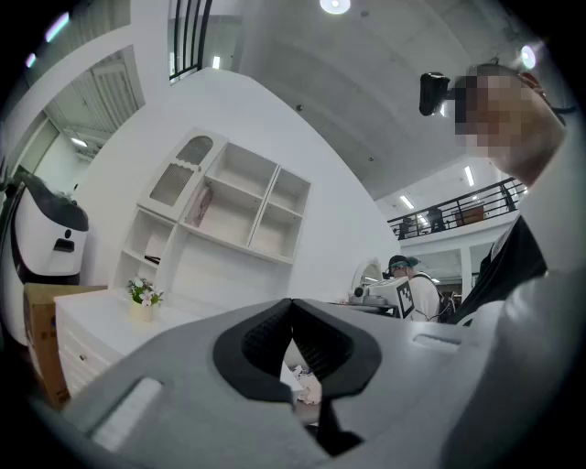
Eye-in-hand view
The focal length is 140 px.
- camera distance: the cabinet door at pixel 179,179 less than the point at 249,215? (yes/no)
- Yes
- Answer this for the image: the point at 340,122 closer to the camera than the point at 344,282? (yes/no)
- No
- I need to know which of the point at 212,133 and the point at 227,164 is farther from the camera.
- The point at 227,164
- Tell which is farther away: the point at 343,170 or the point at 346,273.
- The point at 343,170
